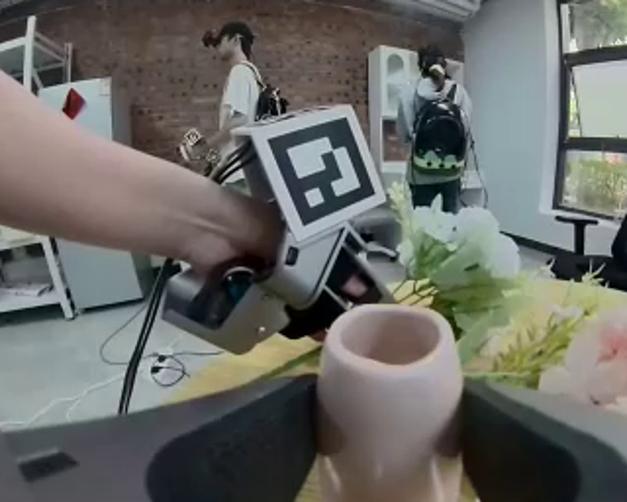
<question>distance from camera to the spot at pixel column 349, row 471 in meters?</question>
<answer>about 0.088 m</answer>
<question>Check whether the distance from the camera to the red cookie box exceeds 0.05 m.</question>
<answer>I don't see any red cookie box in this image.</answer>
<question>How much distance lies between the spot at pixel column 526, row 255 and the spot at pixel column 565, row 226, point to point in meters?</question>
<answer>about 0.464 m</answer>
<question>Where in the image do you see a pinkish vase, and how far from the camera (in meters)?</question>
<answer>column 390, row 426, 0.078 m</answer>
